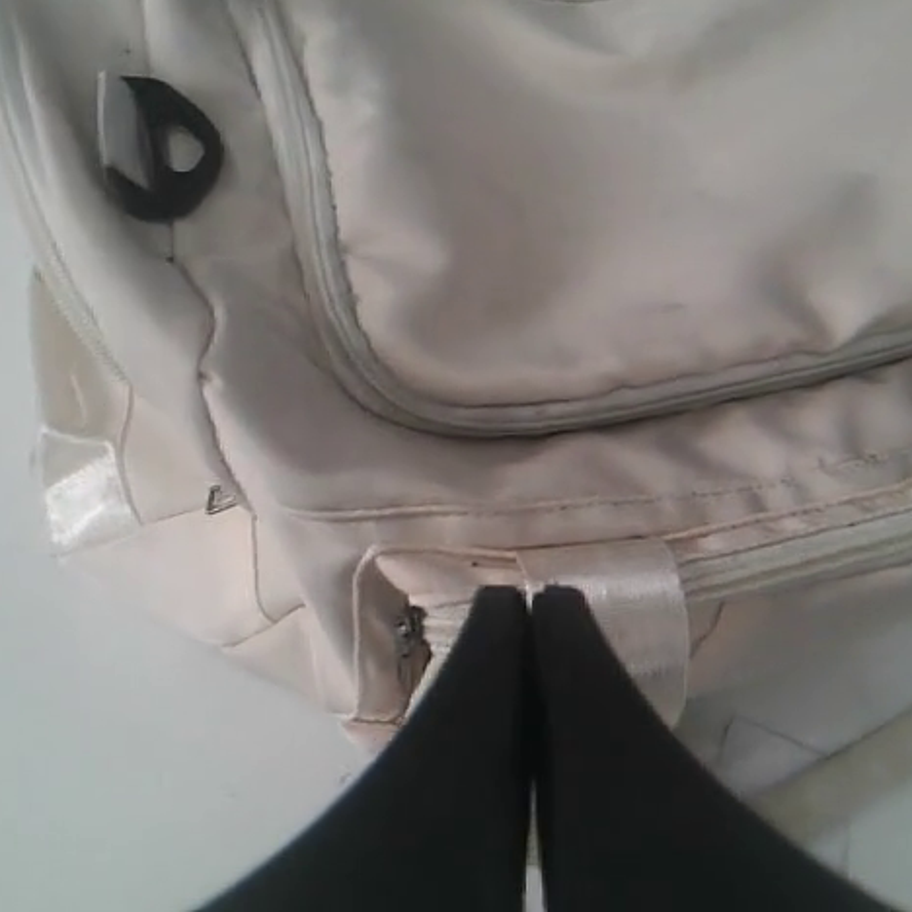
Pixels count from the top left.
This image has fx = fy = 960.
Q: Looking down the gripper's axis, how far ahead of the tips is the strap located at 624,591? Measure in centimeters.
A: 9.4
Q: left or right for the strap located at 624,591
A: right
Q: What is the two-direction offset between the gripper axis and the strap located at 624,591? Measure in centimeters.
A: 2.4 right and 4.9 down
